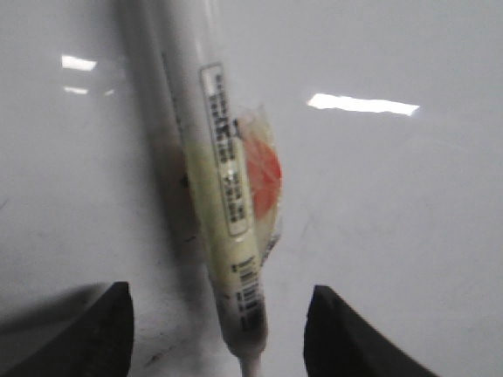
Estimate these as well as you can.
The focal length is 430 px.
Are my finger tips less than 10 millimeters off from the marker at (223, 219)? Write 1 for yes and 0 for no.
0
